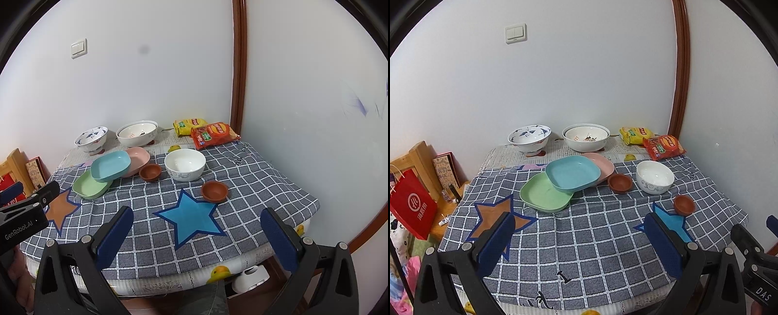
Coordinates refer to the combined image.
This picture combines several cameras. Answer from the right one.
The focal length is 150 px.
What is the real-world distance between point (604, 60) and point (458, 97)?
0.71m

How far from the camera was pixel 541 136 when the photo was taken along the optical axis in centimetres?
66.6

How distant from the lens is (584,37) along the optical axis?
0.52 metres

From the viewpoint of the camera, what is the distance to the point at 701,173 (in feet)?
1.56

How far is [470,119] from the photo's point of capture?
23.21 inches

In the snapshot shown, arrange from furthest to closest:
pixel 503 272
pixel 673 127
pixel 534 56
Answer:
pixel 673 127, pixel 534 56, pixel 503 272

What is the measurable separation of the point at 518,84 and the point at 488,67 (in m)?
0.18

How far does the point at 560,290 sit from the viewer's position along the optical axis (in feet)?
0.67

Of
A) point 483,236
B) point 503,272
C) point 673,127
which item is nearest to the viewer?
point 483,236

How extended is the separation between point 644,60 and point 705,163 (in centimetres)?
58.6

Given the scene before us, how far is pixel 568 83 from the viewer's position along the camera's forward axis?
62.0cm

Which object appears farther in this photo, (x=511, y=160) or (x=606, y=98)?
(x=606, y=98)

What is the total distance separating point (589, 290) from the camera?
20.5 cm

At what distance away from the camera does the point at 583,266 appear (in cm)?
25.0

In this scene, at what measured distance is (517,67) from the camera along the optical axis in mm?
533

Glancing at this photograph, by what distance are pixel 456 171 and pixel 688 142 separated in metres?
1.33

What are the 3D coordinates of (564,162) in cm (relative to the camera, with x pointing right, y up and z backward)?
(-6.0, -1.7, -47.8)

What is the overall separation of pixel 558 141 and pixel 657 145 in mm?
436

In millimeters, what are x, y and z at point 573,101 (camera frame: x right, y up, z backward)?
(-45, 255, -664)

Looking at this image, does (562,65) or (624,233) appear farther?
(562,65)

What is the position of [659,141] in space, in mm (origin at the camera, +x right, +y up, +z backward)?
(321, 74, -592)

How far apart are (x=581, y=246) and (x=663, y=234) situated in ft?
0.86

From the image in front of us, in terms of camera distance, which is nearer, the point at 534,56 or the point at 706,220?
the point at 706,220
